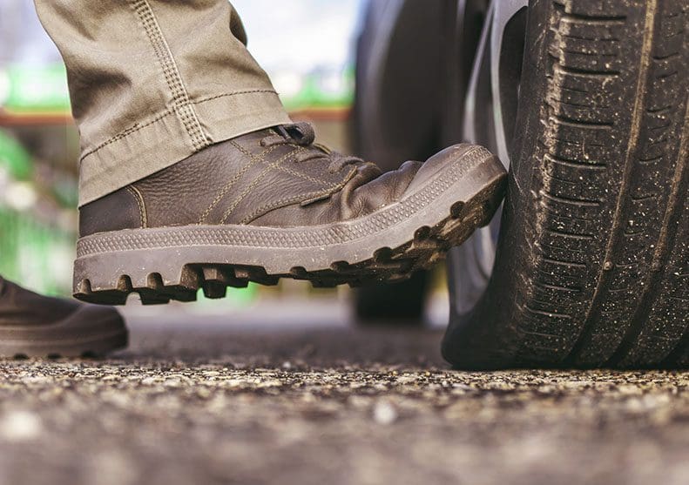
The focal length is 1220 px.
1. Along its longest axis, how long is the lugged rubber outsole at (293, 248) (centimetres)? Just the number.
29.2
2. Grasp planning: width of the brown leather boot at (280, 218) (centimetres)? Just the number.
10.1
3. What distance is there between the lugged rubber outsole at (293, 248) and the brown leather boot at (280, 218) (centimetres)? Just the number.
2.6
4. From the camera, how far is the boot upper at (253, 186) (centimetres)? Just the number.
84.0
